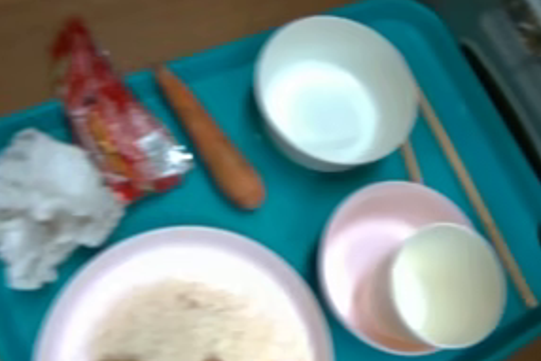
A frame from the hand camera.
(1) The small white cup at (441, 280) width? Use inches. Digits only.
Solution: 3.2
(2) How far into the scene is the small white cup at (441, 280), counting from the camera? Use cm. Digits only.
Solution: 38.5
